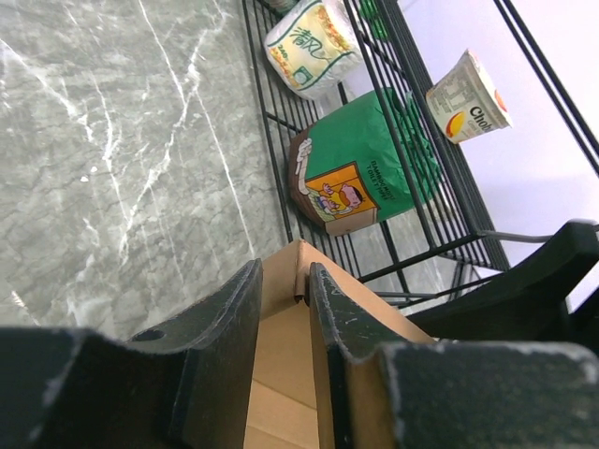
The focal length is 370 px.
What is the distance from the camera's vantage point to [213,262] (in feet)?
0.930

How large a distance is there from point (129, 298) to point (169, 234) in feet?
0.186

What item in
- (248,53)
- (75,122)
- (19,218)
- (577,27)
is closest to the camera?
(19,218)

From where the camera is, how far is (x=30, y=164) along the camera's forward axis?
0.215 m

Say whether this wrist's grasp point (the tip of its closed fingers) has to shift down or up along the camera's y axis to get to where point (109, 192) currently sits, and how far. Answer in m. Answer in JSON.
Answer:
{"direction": "up", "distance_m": 0.041}

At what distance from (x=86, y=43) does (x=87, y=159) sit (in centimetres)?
10.5

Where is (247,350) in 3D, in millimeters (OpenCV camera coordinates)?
(-16, 39, 116)

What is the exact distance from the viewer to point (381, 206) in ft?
1.086

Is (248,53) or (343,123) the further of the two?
(248,53)

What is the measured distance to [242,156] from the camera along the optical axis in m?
0.360

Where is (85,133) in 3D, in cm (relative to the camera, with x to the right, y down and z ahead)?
(-14.6, -6.4, 24.9)

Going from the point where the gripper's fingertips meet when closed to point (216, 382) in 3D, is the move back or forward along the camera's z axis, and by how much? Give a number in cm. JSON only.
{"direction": "back", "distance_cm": 7.5}

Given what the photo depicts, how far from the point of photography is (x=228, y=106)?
37.5cm

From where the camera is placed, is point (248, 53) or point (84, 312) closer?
point (84, 312)

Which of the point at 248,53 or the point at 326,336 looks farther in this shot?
the point at 248,53

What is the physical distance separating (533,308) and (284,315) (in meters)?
0.130

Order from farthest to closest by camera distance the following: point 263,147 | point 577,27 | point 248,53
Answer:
1. point 577,27
2. point 248,53
3. point 263,147

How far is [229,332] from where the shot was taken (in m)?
0.086

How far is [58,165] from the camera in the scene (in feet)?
0.744

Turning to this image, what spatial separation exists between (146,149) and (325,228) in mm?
181

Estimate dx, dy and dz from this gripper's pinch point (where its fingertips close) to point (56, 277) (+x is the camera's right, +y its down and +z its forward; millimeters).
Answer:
(-129, 10, 53)

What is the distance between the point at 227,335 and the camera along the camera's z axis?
0.085m

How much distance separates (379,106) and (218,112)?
15.5 centimetres

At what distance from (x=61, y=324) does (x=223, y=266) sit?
11.8 centimetres

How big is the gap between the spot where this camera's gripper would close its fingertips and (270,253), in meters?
0.184

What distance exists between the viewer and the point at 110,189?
0.807ft

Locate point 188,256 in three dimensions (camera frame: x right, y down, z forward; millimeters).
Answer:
(-80, 22, 269)
